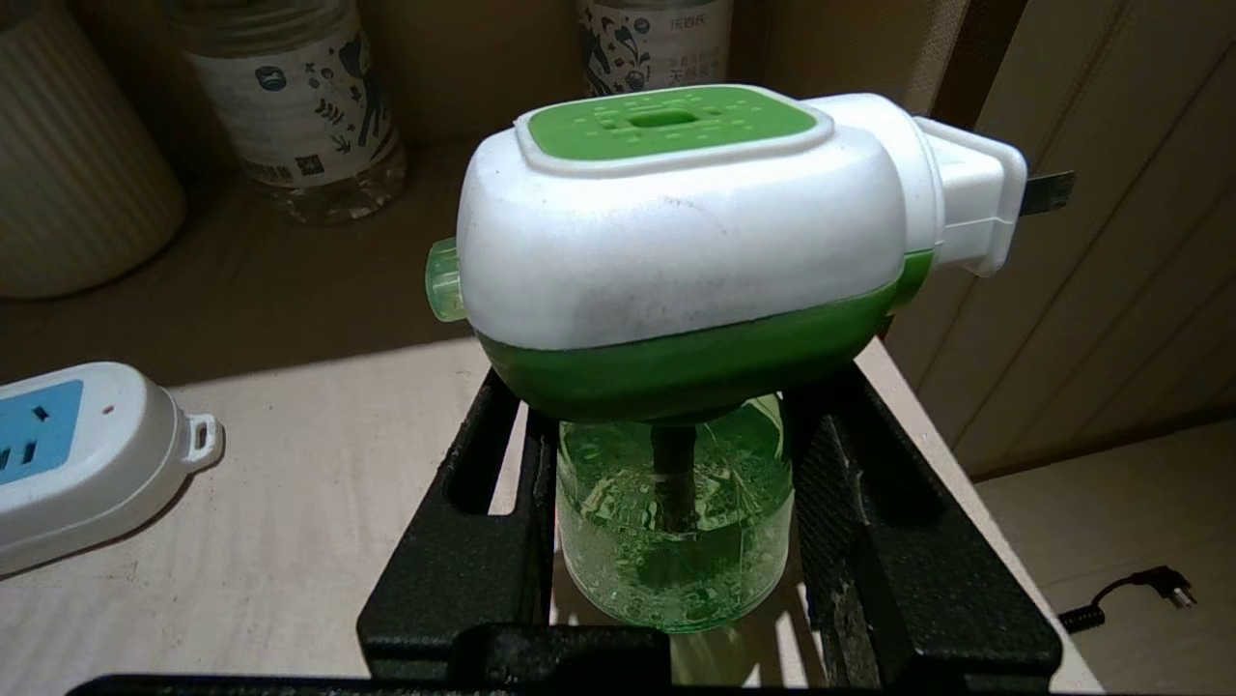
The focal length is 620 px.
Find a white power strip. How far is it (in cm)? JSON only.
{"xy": [104, 448], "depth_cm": 17.2}
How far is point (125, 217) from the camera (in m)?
0.252
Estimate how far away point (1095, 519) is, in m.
0.926
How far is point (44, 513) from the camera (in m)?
0.167
